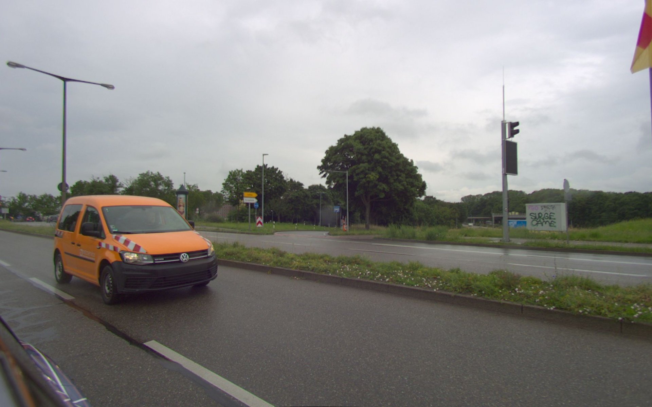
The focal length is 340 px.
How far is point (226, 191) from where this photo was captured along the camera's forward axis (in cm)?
7110

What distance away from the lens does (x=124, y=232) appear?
691 centimetres

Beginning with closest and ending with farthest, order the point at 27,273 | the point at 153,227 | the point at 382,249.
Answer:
the point at 153,227 < the point at 27,273 < the point at 382,249

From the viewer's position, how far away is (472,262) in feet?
32.5

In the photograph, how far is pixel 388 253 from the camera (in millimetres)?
12392

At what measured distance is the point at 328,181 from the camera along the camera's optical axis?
39754mm

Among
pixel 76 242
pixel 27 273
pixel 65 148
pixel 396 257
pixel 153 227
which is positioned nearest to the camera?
pixel 76 242

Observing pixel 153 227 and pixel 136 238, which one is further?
pixel 153 227

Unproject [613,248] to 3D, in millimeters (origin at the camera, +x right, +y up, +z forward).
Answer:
(11928, -1825, 13793)

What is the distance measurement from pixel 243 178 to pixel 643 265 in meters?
69.1

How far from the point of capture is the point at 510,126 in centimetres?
1725

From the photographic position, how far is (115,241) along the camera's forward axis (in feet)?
21.2

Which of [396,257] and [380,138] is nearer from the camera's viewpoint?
[396,257]

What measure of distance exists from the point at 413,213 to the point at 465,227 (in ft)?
61.4

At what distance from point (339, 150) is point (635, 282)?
34649mm

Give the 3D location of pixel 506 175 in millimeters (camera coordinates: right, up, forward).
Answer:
(9492, 1361, 17381)

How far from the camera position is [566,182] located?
50.5ft

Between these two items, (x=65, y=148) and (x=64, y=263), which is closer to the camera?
(x=64, y=263)

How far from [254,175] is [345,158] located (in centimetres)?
4232

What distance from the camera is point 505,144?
666 inches

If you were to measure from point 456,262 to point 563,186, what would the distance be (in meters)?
9.03

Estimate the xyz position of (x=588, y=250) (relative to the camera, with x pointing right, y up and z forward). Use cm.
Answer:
(1114, -197, 1412)

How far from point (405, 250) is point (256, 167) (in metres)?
69.1
